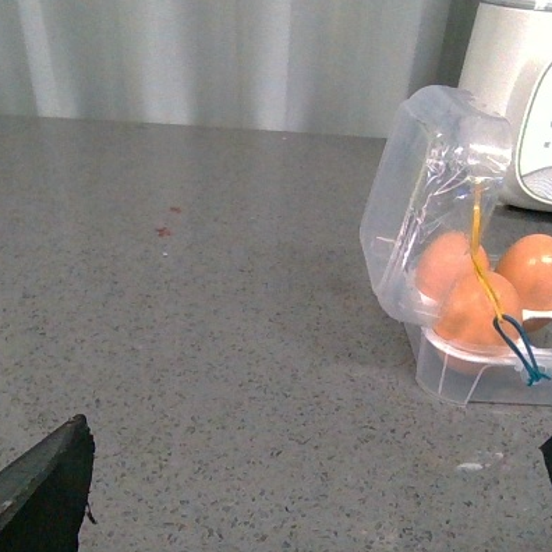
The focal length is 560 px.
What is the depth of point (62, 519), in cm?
8.7
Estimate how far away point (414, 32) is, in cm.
65.5
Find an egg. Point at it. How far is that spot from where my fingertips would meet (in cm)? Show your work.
Where the fingertips would meet: at (318, 436), depth ≈ 10.2 cm
Egg: at (445, 261), depth ≈ 24.5 cm
Ahead = object depth - fingertip depth = 24.5 - 10.2 = 14.3 cm
Right of the fingertips ≈ 6.9 cm
Down from the fingertips ≈ -4.7 cm
Straight-line distance = √(ahead² + right² + down²) = √(14.3² + 6.9² + (-4.7)²) = 16.6 cm
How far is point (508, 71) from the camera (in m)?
0.46
